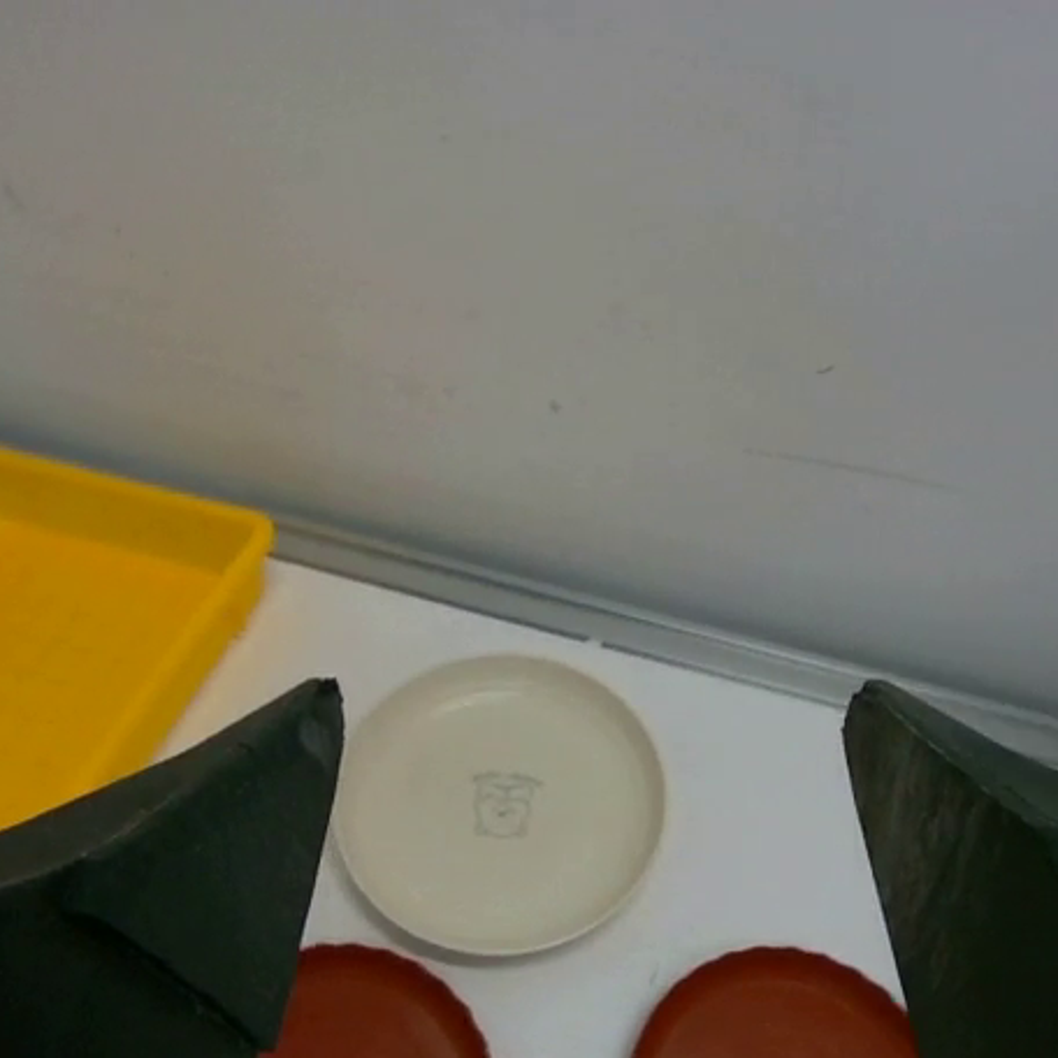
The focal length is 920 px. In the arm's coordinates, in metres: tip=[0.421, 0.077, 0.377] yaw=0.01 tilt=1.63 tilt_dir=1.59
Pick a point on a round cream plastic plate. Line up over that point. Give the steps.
Round cream plastic plate: pixel (497, 822)
Where the gripper would land: below the image
Gap right in the image ≈ -0.025 m
Gap up in the image ≈ 0.189 m
Image right, in the arm's axes = (cos(yaw), sin(yaw)) = (cos(0.01), sin(0.01)) = (1.000, 0.010)
Image up, in the arm's axes = (-sin(yaw), cos(yaw)) = (-0.010, 1.000)
Move = gap right · image right + gap up · image up = -0.025 · (1.000, 0.010) + 0.189 · (-0.010, 1.000) = (-0.027, 0.189) m
Target = tip + move = (0.421, 0.077) + (-0.027, 0.189) = (0.394, 0.266) m
Length of the move = √((-0.027)² + 0.189²) = 0.191 m
Lined up to begin with (within 0.02 m)? 0.191 ≥ 0.02, so no
